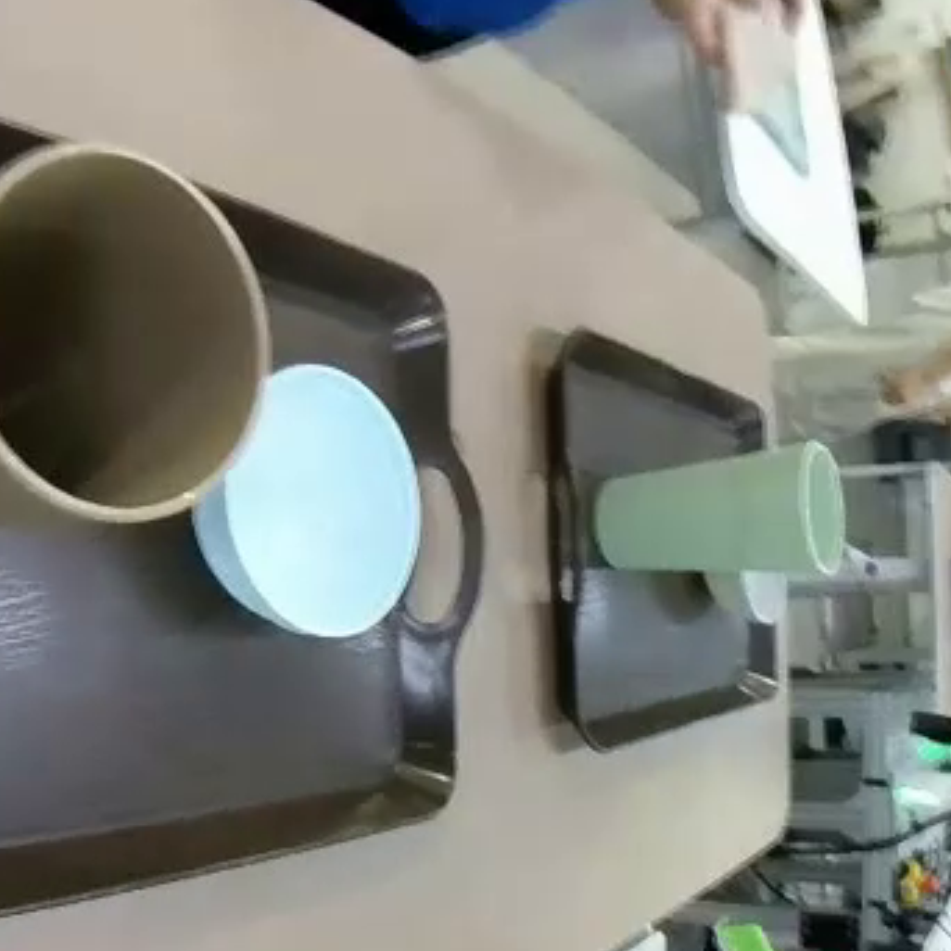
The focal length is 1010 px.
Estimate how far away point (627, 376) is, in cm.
74.8
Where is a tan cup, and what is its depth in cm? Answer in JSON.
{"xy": [68, 365], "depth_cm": 28.5}
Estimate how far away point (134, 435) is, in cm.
26.6
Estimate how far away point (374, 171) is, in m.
0.52
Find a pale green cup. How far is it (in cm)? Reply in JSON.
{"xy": [746, 513], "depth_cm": 63.4}
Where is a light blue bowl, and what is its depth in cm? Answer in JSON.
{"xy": [307, 526], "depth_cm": 40.4}
